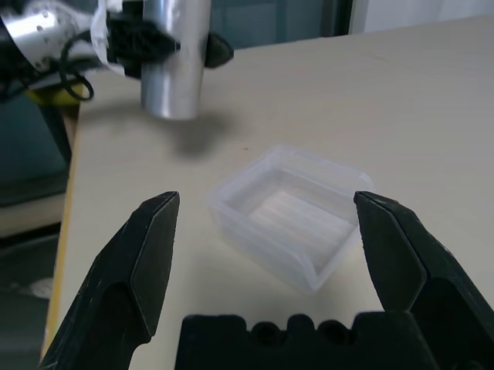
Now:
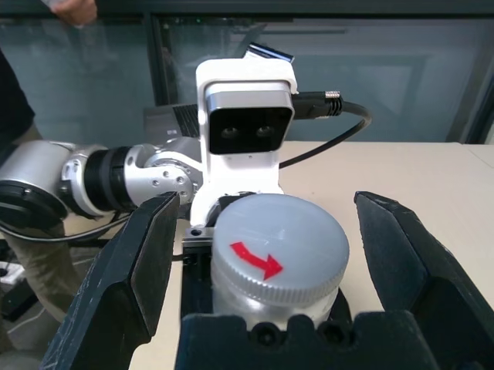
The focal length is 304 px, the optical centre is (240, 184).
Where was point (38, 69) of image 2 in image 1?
out of view
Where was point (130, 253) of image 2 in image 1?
on the gripper
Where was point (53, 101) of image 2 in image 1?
out of view
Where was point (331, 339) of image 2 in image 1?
on the gripper
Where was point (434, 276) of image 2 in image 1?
on the gripper
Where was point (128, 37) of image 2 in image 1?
out of view
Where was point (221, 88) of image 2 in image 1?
out of view
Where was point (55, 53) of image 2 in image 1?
out of view
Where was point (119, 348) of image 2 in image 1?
on the gripper
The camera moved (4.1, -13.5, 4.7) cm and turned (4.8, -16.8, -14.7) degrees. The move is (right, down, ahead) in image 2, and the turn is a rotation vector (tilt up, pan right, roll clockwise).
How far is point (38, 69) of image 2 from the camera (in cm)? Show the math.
Match in image 1: out of view, so can't triangulate
Estimated depth ≈ 95.9 cm
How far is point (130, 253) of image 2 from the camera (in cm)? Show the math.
Match in image 1: it moves with the camera, so can't triangulate
Estimated depth ≈ 8.3 cm
